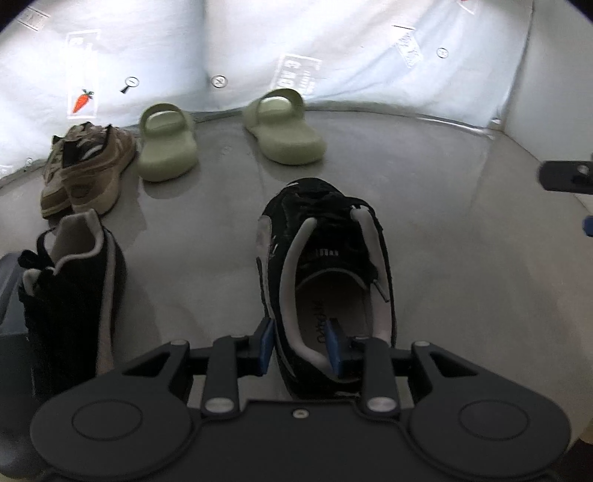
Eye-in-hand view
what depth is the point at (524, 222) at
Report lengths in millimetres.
354 millimetres.
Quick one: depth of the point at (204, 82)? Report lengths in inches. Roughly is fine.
18 inches.
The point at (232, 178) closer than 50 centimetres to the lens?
Yes.
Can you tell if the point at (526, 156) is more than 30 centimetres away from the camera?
Yes.
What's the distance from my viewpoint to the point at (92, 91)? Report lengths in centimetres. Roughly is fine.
39 centimetres.
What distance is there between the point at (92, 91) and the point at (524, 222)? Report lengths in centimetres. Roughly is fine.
89 centimetres.
